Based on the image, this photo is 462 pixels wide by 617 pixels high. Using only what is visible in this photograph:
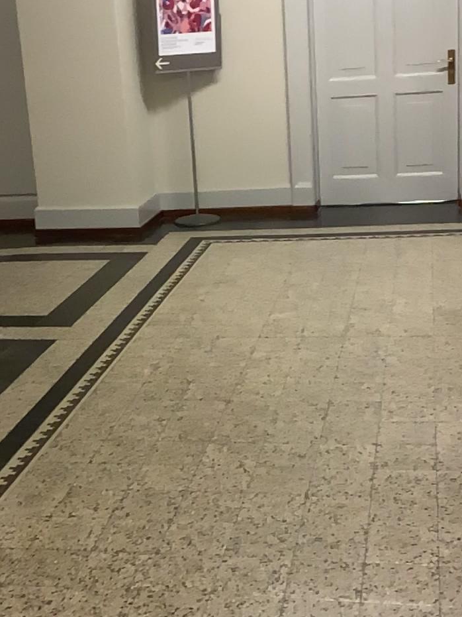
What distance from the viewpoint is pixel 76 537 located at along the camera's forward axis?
3197 millimetres

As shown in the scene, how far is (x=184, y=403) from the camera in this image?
4171mm

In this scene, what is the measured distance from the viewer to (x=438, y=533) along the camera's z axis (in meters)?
3.09

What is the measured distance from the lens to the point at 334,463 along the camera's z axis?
11.8 feet

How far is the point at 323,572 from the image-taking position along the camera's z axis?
9.60 ft

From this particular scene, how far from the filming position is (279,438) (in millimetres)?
3812

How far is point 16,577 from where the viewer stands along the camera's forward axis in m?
2.99
